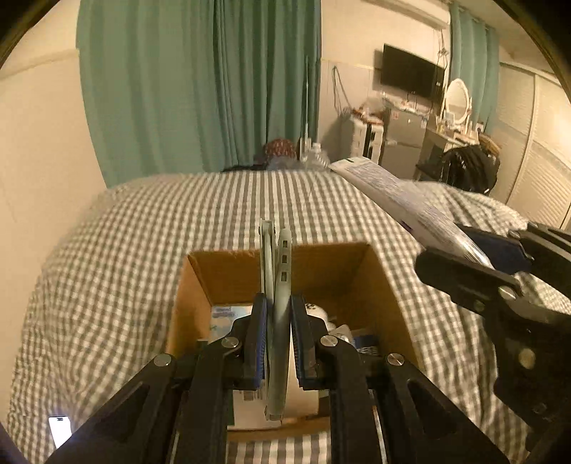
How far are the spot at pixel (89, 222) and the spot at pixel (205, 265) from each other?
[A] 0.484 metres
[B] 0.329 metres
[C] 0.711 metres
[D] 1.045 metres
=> B
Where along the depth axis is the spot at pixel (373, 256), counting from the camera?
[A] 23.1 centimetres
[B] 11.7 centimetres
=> A
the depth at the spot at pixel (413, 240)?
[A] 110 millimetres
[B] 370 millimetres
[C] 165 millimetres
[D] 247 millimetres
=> B
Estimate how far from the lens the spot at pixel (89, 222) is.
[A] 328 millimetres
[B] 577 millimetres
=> A
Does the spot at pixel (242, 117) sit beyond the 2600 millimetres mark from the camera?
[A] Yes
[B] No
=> B
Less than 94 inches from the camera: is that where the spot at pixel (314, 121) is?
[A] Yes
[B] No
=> A
